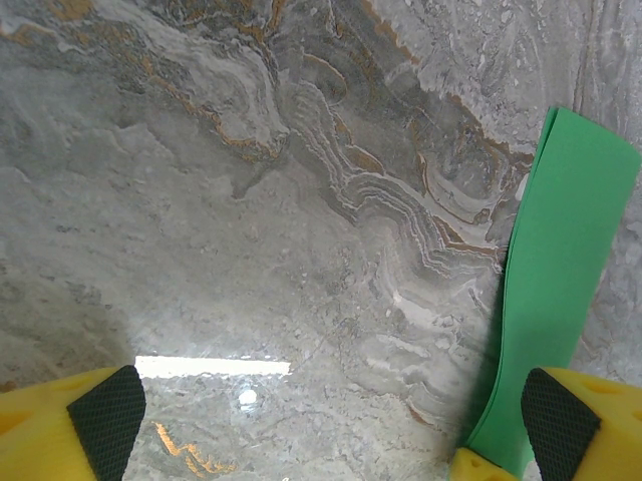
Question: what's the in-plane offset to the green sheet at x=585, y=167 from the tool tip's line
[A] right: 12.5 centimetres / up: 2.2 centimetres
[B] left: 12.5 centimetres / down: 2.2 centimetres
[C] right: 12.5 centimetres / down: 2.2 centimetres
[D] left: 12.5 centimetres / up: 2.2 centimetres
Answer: A

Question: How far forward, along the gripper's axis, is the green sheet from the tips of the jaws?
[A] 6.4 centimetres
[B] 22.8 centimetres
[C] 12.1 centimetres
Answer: C

